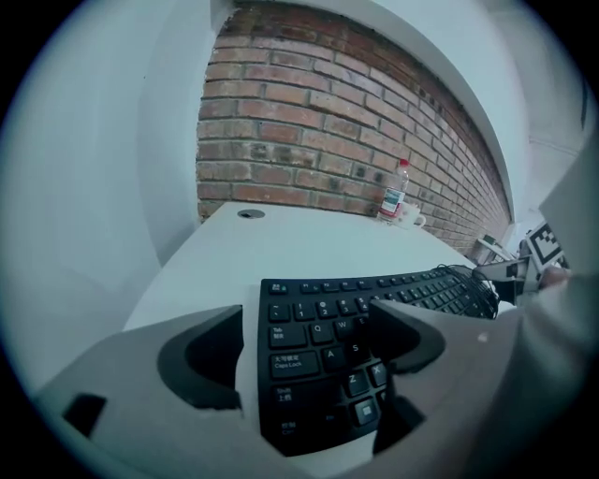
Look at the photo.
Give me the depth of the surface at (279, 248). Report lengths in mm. 224
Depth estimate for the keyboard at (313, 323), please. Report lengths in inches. 3.8
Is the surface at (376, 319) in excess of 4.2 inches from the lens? No.
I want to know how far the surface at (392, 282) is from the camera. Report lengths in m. 0.147
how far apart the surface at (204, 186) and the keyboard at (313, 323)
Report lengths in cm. 44.3
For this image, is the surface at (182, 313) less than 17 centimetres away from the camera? Yes.
